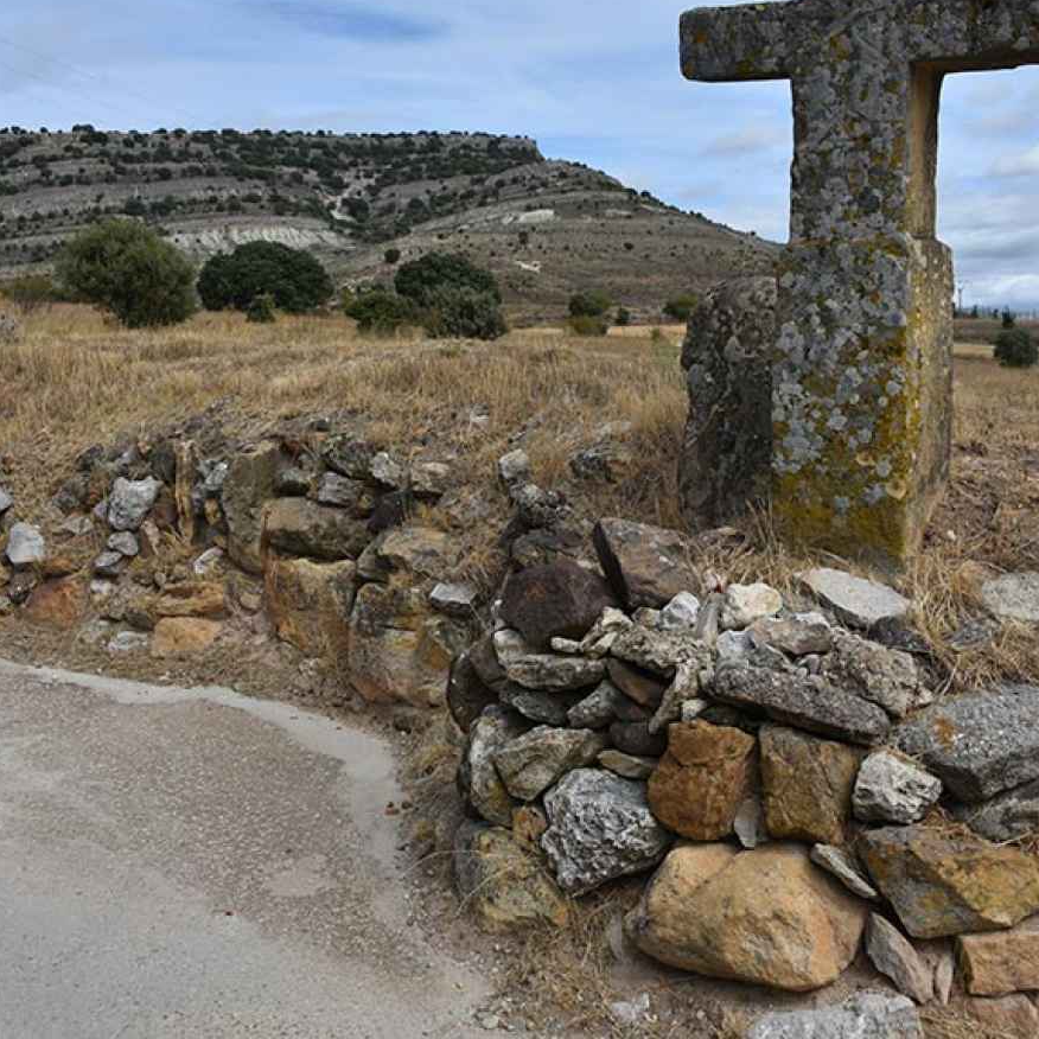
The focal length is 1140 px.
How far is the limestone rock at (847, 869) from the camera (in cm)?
357.2
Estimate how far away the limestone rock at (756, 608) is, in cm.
424.6
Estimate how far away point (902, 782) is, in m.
3.604
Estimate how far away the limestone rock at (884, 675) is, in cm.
386.3
